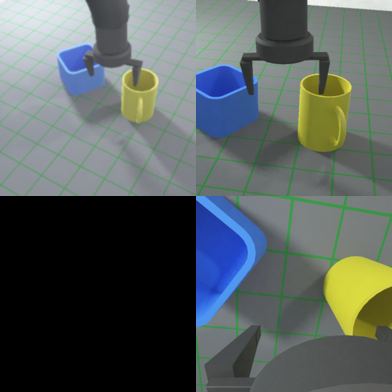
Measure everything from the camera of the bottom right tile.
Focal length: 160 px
<question>For this photo, is the spot at 264,298 or the mug at 362,285 closer to the camera?</question>
<answer>mug at 362,285</answer>
<question>For this image, determine the depth of the bin at 212,251. (Unit: cm) Digits only.</question>
<answer>19.6</answer>
<question>Figure out the depth difference between the spot at 315,276 and the closer spot at 230,202
(Unit: cm) Digits only.</question>
<answer>3.5</answer>
<question>Am I right that the spot at 241,308 is closer to the camera than the spot at 250,376, or not? Return a boolean.</question>
<answer>true</answer>
<question>the spot at 208,353 further from lens than the spot at 376,226
Return a boolean.</question>
<answer>true</answer>
